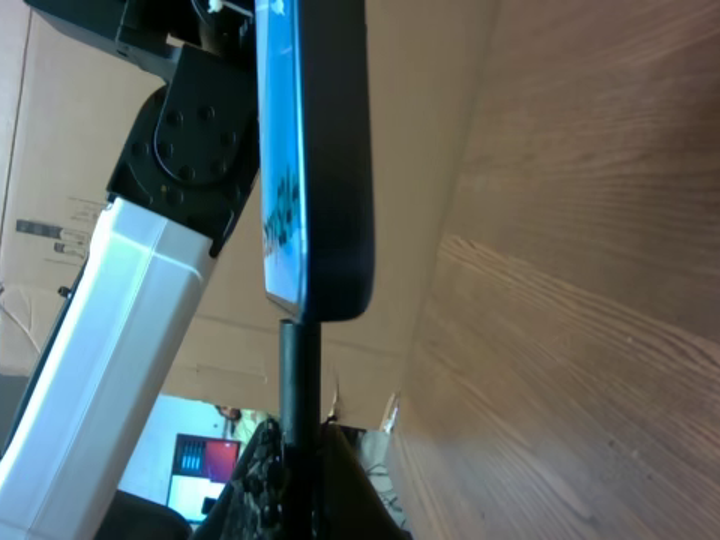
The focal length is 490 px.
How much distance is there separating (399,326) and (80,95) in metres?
0.628

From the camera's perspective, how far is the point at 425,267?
2.833ft

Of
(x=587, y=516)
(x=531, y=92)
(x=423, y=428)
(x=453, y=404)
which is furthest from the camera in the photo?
(x=423, y=428)

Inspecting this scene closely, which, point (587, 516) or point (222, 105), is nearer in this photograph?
point (222, 105)

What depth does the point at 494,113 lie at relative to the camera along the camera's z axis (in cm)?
72.7

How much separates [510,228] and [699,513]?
35.9 centimetres

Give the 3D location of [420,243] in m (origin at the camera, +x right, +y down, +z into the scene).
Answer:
(0.102, -0.045, 0.853)

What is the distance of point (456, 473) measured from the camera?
24.93 inches

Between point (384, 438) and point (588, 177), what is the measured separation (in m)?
0.621

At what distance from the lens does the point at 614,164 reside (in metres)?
0.462

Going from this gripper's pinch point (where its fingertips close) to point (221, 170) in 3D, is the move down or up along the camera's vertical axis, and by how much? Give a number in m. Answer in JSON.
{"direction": "up", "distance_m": 0.079}

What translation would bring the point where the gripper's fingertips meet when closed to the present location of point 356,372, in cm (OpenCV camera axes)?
(0.1, 15.2, 79.5)

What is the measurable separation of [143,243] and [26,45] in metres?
0.632

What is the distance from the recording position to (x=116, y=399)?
22.4 centimetres

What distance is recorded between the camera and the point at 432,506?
681 mm

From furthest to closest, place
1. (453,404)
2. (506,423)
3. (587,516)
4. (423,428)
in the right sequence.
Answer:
(423,428)
(453,404)
(506,423)
(587,516)

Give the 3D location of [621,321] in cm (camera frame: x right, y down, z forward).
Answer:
(21.1, 4.2, 41.6)

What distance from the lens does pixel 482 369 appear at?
2.047ft

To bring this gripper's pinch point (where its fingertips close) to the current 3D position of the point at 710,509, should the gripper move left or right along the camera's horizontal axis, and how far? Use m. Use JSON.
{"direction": "right", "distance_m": 0.223}

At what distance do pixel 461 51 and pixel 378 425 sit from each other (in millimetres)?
664

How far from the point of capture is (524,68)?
666 mm

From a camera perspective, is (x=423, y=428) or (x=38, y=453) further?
(x=423, y=428)

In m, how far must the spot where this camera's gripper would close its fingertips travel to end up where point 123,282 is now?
0.159

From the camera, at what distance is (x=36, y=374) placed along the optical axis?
221 mm

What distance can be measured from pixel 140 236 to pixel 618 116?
43.9 cm

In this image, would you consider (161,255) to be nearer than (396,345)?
Yes

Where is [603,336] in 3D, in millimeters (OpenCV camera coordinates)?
(205, 57, 433)
